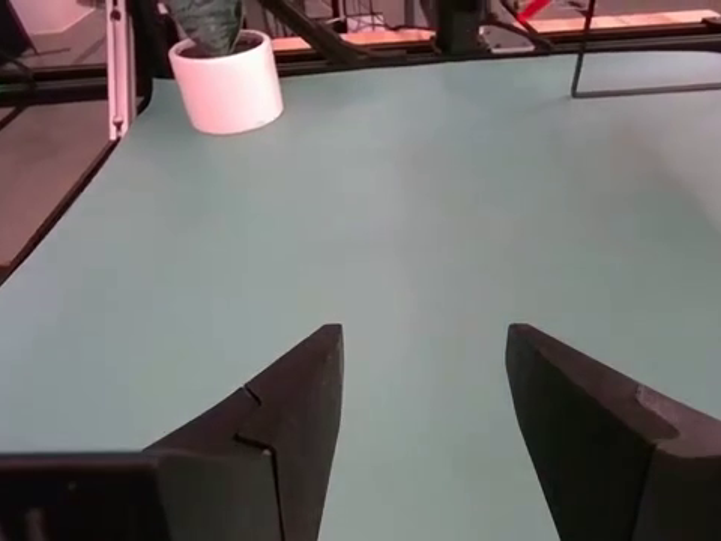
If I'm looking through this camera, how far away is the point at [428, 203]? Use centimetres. Seen from the camera, the point at [428, 203] lies at a depth of 37.7 cm.
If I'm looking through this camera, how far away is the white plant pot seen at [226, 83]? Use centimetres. Seen from the camera, the white plant pot seen at [226, 83] lies at a depth of 46.5 cm.
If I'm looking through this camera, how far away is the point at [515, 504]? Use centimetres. Seen from the camera, the point at [515, 504] lies at a depth of 20.7 cm.
